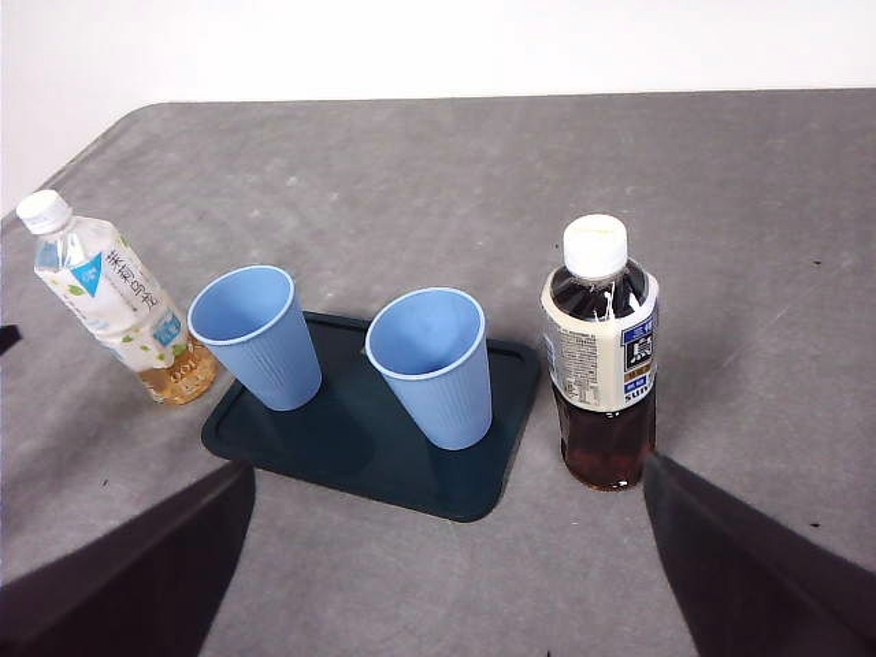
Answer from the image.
Prompt: With sorted(objs, key=lambda o: o.x), would the pale bottle at (117,308) appear before or after a detection at the image's centre column?
Response: Before.

Prompt: When painting this scene from back to front, would the dark bottle at (604,356) be painted after the pale bottle at (117,308)?
Response: Yes.

Prompt: Would pushing the dark bottle at (604,356) to the right, as seen from the camera, move it toward the pale bottle at (117,308)?
Response: No.

Prompt: If a lamp at the camera lit two equally pale objects, which would get more light, the dark bottle at (604,356) or the pale bottle at (117,308)?
Response: The dark bottle.

Prompt: Suppose a grasp at the current spot misses the dark bottle at (604,356). Seen from the camera, which side of the dark bottle at (604,356) did the empty grasp land on, right or left?
Response: Left.

